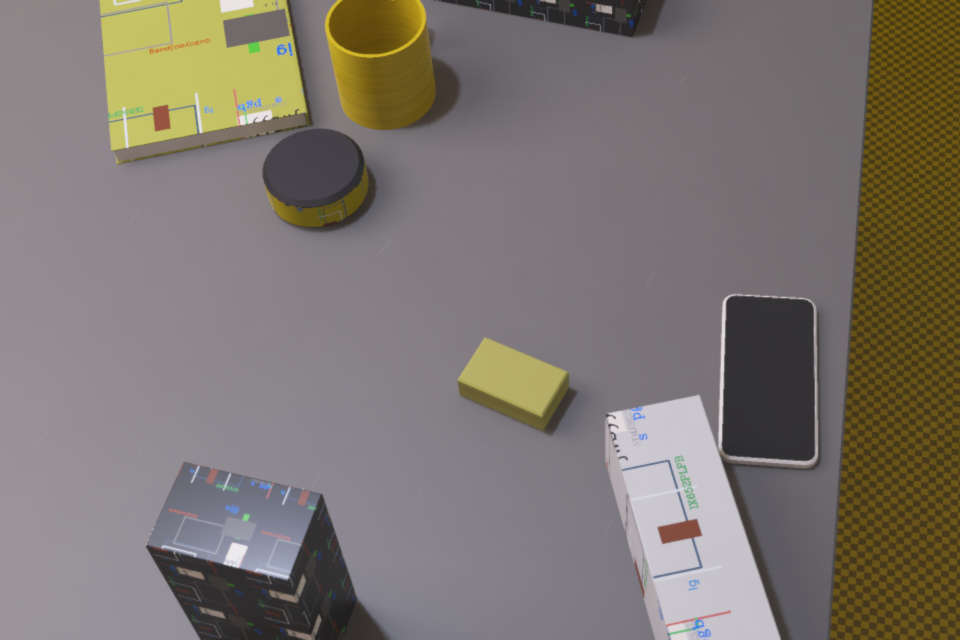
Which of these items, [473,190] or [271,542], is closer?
[271,542]

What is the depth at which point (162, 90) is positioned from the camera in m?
1.28

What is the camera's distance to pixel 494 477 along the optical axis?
3.478 ft

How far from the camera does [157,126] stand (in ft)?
4.12

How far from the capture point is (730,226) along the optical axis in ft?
3.86

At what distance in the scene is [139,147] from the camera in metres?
1.25

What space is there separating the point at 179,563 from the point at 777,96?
667mm

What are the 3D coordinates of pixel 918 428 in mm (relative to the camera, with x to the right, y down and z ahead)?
(556, 138, 1841)

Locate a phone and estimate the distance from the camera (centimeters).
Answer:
(768, 382), 108.0 centimeters

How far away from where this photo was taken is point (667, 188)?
120.2cm

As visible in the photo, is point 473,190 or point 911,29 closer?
point 473,190

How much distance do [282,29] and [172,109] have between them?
12.8cm

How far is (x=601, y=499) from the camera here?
1.04 meters

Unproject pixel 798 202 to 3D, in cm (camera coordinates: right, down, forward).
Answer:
(26.0, -9.6, 118.5)

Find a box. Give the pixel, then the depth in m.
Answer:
(252, 558), 0.862 m

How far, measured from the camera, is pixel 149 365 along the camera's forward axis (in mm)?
1136

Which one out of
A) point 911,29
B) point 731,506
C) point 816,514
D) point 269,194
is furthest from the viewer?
point 911,29

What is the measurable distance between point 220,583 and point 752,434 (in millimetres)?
402

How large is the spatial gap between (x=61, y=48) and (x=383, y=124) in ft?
1.07
